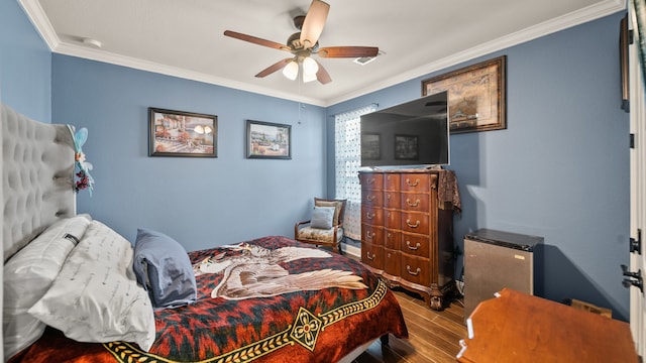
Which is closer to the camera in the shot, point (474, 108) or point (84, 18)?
point (84, 18)

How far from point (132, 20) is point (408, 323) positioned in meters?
3.66

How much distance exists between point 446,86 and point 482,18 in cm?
85

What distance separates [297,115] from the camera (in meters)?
4.44

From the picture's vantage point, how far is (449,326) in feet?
7.68

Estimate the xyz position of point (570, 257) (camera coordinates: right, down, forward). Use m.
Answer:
(2.18, 0.67, 2.24)

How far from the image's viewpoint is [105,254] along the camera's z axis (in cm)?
134

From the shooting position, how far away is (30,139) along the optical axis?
1.51 m

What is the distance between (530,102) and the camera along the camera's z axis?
2.44m

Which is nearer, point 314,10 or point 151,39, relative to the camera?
point 314,10

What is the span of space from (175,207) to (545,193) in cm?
406

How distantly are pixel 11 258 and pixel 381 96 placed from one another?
3888mm

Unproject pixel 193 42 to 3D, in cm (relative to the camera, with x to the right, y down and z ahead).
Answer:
(-132, -141, 260)

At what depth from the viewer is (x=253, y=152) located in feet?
12.9

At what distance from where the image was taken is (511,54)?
8.38 feet

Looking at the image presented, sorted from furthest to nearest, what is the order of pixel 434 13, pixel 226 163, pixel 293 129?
pixel 293 129 → pixel 226 163 → pixel 434 13

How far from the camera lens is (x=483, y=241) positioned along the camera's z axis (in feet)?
7.46

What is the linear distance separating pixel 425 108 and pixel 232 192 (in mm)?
2794

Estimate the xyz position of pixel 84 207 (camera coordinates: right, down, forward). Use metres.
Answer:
(-2.57, 0.28, 2.75)

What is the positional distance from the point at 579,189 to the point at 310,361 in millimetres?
2568

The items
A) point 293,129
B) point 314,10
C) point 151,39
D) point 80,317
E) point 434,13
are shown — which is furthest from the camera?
point 293,129

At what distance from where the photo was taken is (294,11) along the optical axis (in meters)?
2.10

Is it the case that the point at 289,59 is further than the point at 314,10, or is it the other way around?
the point at 289,59
